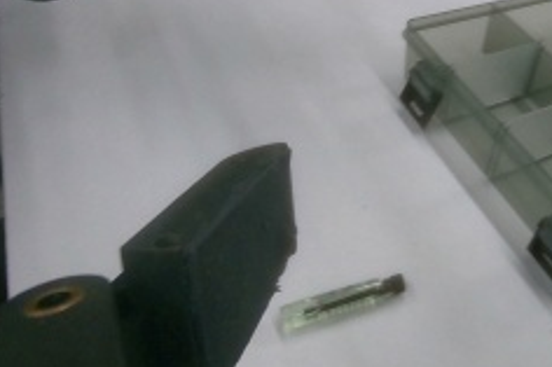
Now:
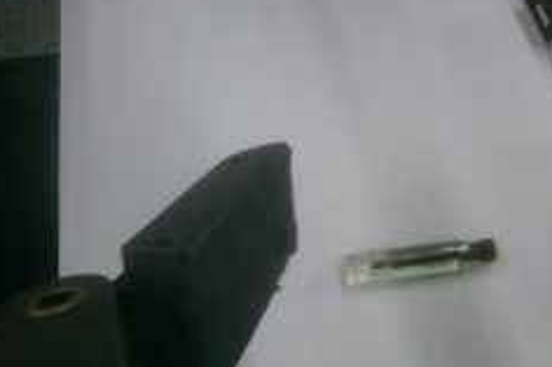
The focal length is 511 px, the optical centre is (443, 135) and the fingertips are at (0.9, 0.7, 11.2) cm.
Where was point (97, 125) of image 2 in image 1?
[43, 233]
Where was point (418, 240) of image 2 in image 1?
[340, 285]
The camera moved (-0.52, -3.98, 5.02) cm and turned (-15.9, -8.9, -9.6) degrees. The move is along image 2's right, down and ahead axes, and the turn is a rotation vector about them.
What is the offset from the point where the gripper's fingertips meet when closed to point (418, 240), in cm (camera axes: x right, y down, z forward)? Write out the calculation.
Match in image 1: (340, 285)
Lens distortion: small
With the camera's turn undone = (340, 285) rotated by (15.9, 8.9, 9.6) degrees = (413, 126)
Disparity in y = 126 − 240 = -114 px
Pixels from centre = 126 − 135 = -9 px
Depth = (focal length × move down − pixels from centre × move ahead) ÷ disparity = (511 × (-3.98) − (-9) × 5.02) ÷ (-114) = (-2033.78 − (-45.18)) ÷ (-114) = -1988.6 ÷ (-114) = 17.4 cm
Right of the camera = (x − centre x) × depth ÷ focal length = (418 − 443) × 17.4 ÷ 511 = -0.9 cm
Down from the camera = (y − centre y) × depth ÷ focal length = (240 − 135) × 17.4 ÷ 511 = 3.6 cm
From the fingertips = (right, down, depth) − fingertips = (-0.9, 3.6, 17.4) − (0.9, 0.7, 11.2) = (-1.8, 2.9, 6.2) cm
Would the fingertips close on that exact spot? no
